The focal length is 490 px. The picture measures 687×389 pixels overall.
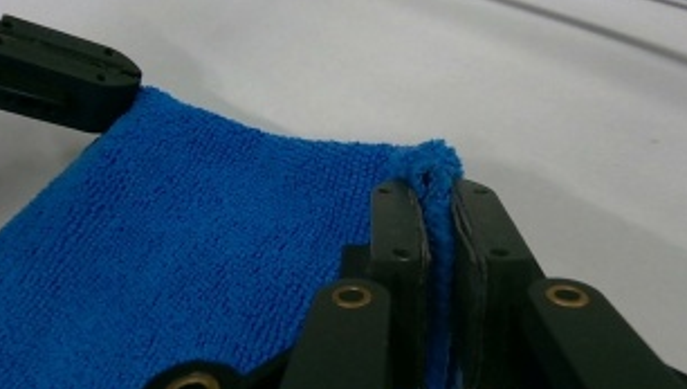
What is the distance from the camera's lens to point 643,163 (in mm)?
122

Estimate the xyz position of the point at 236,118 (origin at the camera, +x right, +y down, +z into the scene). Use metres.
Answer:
(-0.038, -0.027, 0.178)

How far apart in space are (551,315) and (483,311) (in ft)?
0.043

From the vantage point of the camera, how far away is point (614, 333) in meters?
0.058

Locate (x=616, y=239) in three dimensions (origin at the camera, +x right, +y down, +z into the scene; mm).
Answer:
(68, 11, 115)

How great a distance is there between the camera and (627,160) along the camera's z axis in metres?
0.123

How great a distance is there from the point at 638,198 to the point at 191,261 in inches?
4.57

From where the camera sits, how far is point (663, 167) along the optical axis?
0.119 metres

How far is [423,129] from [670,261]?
0.076 meters

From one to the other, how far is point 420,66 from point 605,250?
83mm

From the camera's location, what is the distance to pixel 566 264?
117 millimetres

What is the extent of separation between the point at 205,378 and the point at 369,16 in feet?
0.502

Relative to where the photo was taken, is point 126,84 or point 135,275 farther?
point 126,84

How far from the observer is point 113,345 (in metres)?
0.122

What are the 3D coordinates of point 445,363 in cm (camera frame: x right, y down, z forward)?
(1.8, 3.0, 8.5)

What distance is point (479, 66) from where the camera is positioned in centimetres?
15.4

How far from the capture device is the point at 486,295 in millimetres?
73

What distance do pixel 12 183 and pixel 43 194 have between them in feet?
0.178

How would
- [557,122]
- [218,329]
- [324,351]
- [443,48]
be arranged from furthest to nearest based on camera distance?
[443,48] → [557,122] → [218,329] → [324,351]

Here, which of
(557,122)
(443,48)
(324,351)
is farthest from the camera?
(443,48)

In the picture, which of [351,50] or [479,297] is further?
[351,50]

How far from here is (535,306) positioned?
0.064 metres

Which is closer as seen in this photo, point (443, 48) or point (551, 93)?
point (551, 93)
